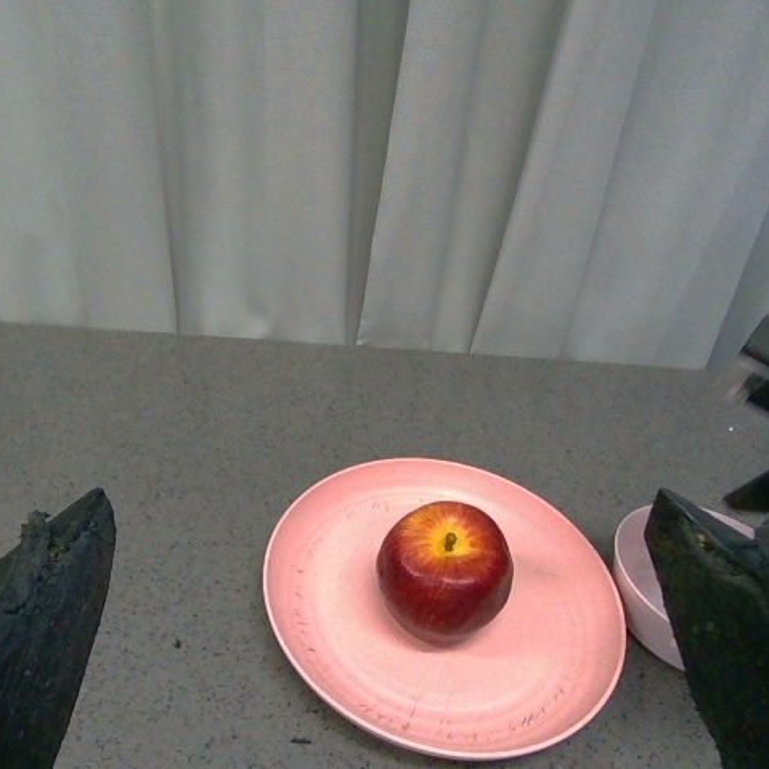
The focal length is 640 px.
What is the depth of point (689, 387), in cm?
68.5
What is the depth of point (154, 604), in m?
0.415
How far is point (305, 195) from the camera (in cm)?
61.9
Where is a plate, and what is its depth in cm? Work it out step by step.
Location: (500, 695)
Edges: (277, 525), (610, 692)
Apparent size = sqrt((610 - 277)^2 + (692 - 525)^2) = 373 px
Real size: about 22.1 cm
Depth = focal length * real size / apparent size = 640 * 22.1 / 373 = 37.9 cm
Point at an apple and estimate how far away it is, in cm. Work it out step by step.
Location: (442, 559)
Edges: (415, 511), (475, 631)
Apparent size = sqrt((475 - 415)^2 + (631 - 511)^2) = 134 px
Real size: about 7.6 cm
Depth = focal length * real size / apparent size = 640 * 7.6 / 134 = 36.3 cm
